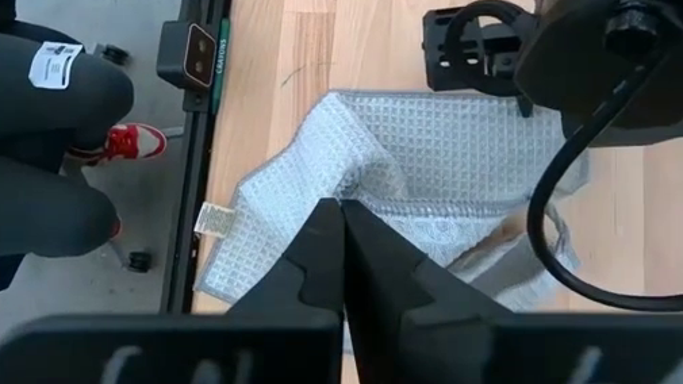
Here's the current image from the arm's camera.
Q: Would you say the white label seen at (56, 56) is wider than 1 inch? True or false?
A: True.
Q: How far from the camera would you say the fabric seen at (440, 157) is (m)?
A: 0.332 meters.
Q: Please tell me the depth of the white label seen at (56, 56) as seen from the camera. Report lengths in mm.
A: 784 millimeters.
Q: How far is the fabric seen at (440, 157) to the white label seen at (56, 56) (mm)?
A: 732 millimeters.
